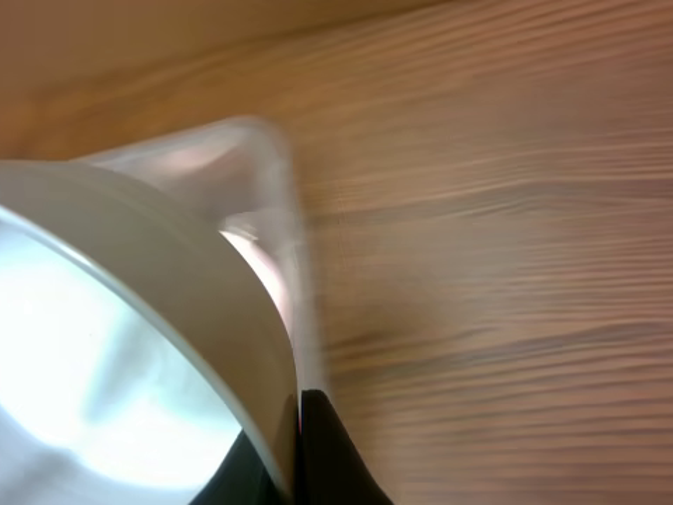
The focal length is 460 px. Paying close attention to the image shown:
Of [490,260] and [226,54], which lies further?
[226,54]

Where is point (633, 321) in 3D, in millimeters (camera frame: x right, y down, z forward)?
(192, 45, 317)

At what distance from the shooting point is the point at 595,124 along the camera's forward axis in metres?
0.34

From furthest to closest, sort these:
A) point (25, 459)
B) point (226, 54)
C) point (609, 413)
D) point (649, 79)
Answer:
point (226, 54), point (649, 79), point (609, 413), point (25, 459)

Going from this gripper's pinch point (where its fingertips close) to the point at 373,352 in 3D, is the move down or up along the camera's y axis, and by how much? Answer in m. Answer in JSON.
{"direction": "down", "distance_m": 0.040}

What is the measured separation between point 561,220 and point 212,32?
316mm

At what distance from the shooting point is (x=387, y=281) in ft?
1.15

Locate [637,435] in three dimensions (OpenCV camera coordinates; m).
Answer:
(0.189, 0.116, 0.308)

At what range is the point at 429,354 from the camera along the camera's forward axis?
1.105 ft

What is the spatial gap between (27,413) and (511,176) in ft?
1.07

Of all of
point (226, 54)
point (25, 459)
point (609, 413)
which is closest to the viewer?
point (25, 459)

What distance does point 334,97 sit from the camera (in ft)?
1.24

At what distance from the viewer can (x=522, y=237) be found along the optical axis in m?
0.34

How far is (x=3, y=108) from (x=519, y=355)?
0.54m

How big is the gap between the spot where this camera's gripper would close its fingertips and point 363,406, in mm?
259

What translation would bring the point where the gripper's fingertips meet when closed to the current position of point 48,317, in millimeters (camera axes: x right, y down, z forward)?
(-64, -18, 15)

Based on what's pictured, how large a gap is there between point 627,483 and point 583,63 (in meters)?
0.28

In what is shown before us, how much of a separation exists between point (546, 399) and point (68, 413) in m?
0.30

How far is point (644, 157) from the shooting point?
33.0 centimetres

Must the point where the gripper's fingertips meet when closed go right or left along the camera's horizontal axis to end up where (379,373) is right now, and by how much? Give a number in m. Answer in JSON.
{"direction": "right", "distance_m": 0.041}

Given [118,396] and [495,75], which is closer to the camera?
[118,396]

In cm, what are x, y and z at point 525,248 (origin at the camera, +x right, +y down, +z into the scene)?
(13.1, -0.2, 33.5)

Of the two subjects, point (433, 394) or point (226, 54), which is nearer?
point (433, 394)

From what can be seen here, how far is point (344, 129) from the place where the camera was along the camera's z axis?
371 millimetres

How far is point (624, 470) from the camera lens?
0.31 metres

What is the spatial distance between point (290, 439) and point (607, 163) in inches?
13.23

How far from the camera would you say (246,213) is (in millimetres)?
376
